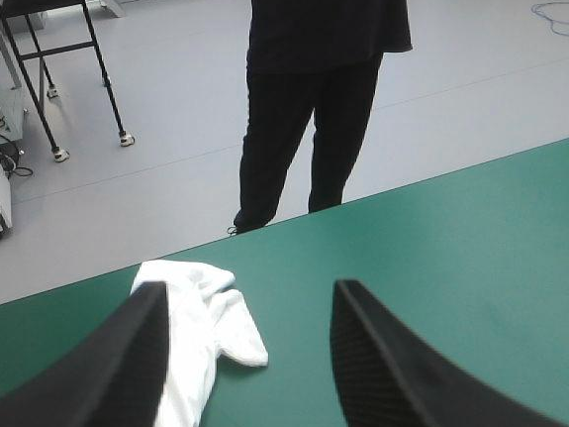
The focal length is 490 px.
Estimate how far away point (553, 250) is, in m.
0.660
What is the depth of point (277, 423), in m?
0.509
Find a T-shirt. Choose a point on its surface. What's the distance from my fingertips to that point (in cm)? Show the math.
Where the fingertips would meet: pixel (254, 314), depth ~ 12.0 cm
T-shirt: pixel (317, 21), depth ~ 109.6 cm
Forward = object depth - fingertip depth = 109.6 - 12.0 = 97.6 cm
Right of the fingertips ~ 15.2 cm
Down from the fingertips ~ -39.8 cm
Distance = sqrt(forward**2 + right**2 + down**2) = sqrt(97.6**2 + 15.2**2 + (-39.8)**2) = 106.5 cm
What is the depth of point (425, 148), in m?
2.187
